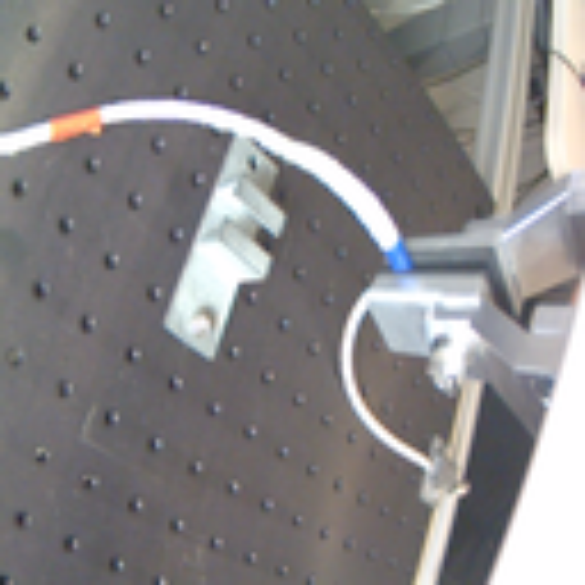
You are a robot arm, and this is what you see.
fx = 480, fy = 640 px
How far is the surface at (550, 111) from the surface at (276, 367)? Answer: ~46.5cm
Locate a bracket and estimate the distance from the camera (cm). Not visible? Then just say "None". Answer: (226, 235), 21.7cm
